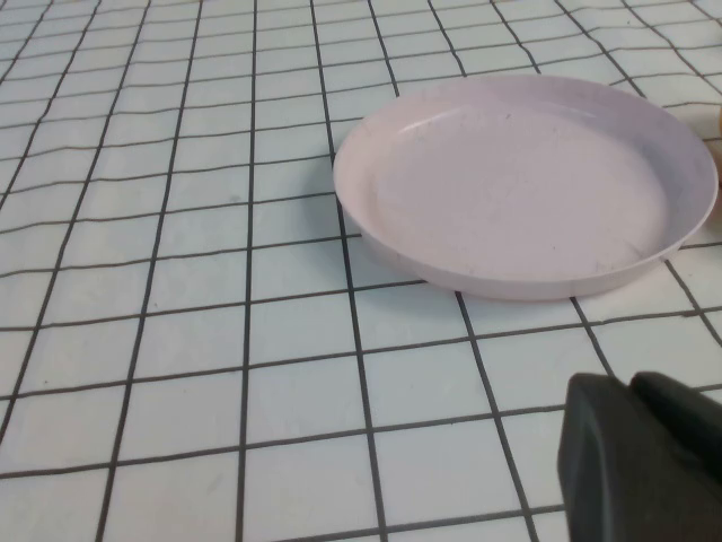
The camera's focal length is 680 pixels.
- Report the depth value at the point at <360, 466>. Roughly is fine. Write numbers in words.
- Twenty-four centimetres
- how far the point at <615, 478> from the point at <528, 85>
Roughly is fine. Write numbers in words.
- Thirty-seven centimetres
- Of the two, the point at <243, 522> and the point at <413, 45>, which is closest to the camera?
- The point at <243, 522>
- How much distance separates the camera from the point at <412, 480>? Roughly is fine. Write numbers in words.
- Twenty-four centimetres
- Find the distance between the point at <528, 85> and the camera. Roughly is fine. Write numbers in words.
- Forty-one centimetres
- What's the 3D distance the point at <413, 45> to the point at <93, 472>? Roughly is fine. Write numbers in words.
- Thirty-eight centimetres
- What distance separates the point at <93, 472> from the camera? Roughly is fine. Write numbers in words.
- Twenty-five centimetres
